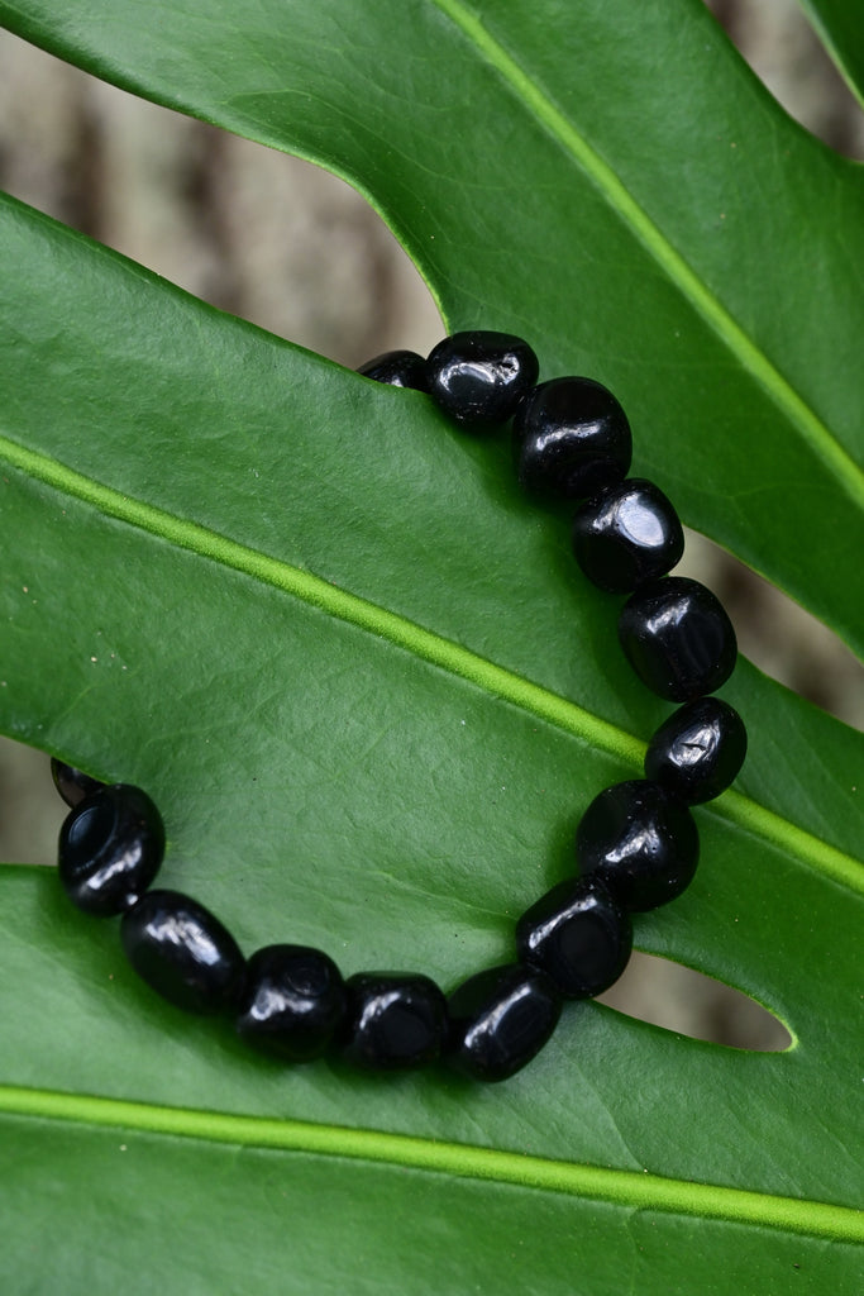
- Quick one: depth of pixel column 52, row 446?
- Around 163 mm.
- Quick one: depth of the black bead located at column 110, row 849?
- Around 158 mm.
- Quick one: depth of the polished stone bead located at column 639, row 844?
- Around 167 mm.
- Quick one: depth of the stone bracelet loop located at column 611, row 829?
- Around 169 mm.
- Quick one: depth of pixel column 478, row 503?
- Around 175 mm.
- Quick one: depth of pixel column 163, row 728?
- Around 165 mm.
